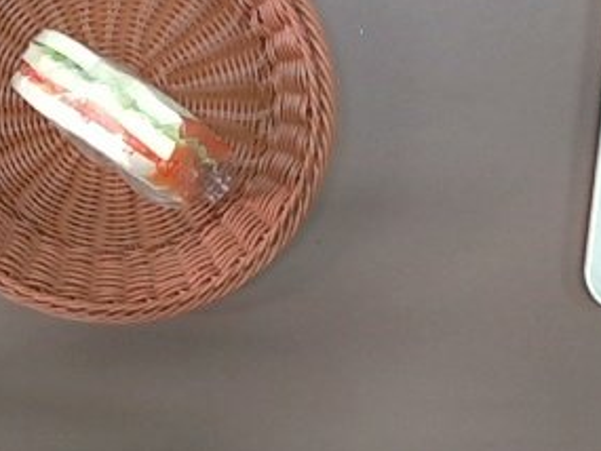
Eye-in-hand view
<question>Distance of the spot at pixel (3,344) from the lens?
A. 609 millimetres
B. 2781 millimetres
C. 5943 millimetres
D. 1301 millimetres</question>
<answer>A. 609 millimetres</answer>
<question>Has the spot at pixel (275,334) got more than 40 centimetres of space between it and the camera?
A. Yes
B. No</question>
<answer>A. Yes</answer>
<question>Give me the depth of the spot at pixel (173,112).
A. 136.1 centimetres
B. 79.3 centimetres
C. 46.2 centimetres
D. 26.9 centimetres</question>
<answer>C. 46.2 centimetres</answer>
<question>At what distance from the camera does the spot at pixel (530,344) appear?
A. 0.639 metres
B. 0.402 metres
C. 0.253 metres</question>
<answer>A. 0.639 metres</answer>
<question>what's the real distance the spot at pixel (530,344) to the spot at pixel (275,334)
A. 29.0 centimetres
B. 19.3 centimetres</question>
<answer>B. 19.3 centimetres</answer>
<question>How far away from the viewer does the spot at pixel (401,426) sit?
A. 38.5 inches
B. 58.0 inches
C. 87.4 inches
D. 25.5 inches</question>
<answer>D. 25.5 inches</answer>
